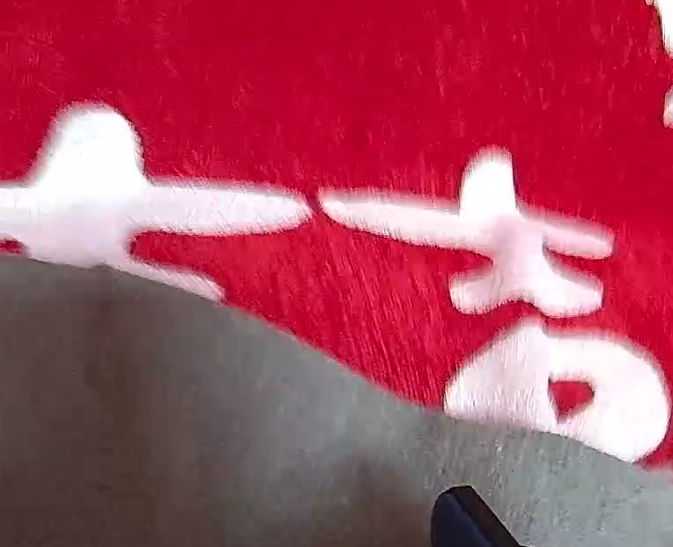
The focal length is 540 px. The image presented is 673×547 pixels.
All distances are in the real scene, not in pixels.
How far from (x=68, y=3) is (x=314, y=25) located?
0.317ft

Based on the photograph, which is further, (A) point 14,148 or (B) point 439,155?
(B) point 439,155

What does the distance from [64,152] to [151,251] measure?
2.27 inches

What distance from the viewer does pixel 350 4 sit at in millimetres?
203

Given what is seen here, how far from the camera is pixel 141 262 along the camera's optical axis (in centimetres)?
21.2

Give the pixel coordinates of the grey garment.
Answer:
(163, 522)

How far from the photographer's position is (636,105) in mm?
263

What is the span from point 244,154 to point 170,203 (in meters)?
0.039

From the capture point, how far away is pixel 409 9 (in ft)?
0.686

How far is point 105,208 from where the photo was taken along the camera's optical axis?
219 millimetres

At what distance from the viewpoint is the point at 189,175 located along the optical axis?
0.229 metres

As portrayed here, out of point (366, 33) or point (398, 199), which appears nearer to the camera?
point (366, 33)

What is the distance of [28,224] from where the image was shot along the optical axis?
0.204m

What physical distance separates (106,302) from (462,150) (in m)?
0.179

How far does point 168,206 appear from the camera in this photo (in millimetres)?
228

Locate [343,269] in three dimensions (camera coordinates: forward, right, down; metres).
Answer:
(0.239, 0.003, -0.002)

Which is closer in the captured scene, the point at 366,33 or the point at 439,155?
the point at 366,33

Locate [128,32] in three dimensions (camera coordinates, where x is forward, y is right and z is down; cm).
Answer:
(18.6, -7.5, -9.6)
